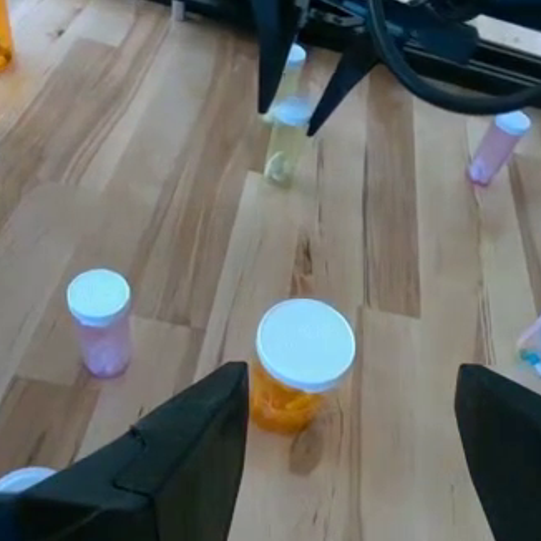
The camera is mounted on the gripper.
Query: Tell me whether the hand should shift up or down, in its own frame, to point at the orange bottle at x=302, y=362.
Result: down
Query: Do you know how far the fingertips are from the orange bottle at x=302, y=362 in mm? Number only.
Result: 127
